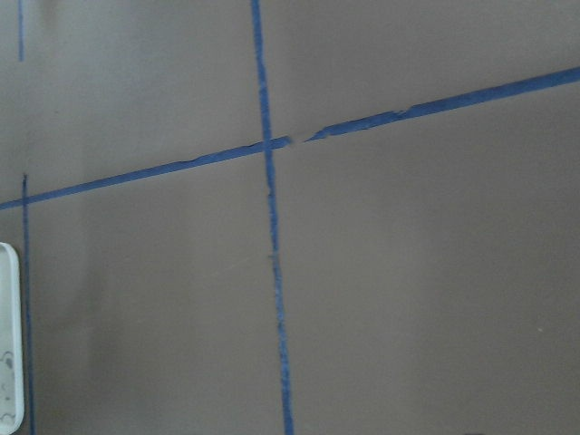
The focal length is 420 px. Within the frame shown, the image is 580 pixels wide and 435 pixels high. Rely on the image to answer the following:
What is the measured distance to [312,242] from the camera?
369 millimetres

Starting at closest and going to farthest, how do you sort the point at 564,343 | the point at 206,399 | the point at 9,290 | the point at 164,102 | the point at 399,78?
the point at 564,343
the point at 399,78
the point at 206,399
the point at 164,102
the point at 9,290

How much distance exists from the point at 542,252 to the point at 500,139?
8.9 cm

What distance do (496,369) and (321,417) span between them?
0.487 ft

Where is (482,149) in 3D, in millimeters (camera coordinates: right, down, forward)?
(146, -50, 320)

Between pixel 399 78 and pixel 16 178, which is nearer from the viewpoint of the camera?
pixel 399 78

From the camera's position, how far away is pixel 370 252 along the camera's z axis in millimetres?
350

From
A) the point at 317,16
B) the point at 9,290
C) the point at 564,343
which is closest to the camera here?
the point at 564,343

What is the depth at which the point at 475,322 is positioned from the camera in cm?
31.8

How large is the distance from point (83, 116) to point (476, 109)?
41.1 centimetres

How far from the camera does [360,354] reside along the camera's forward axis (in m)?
0.350

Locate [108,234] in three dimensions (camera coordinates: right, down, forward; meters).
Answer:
(-0.200, 0.020, 0.458)

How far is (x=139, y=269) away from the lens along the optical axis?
17.33 inches

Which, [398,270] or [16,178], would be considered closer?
[398,270]

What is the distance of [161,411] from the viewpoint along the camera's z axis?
42.4cm

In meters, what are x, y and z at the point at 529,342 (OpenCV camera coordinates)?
(0.174, 0.092, 0.304)

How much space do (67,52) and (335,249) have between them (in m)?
0.397

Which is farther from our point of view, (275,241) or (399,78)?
(275,241)

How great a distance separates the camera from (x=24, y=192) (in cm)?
51.1

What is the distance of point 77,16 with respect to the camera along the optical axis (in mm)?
487

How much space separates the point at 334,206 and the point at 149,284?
214 mm

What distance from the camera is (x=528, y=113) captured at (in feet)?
1.012

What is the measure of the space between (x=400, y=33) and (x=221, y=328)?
0.307m
